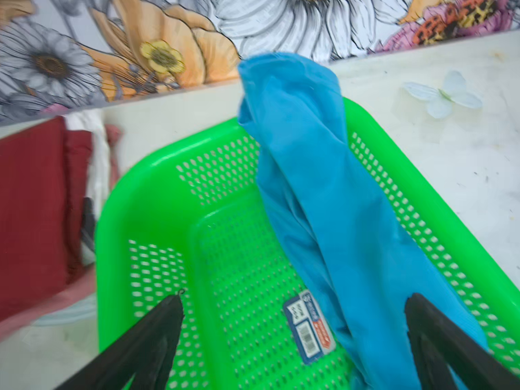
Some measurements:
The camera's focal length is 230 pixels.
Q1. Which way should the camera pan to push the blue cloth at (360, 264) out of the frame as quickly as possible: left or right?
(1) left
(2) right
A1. (1)

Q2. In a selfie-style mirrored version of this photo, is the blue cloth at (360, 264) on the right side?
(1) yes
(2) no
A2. (2)

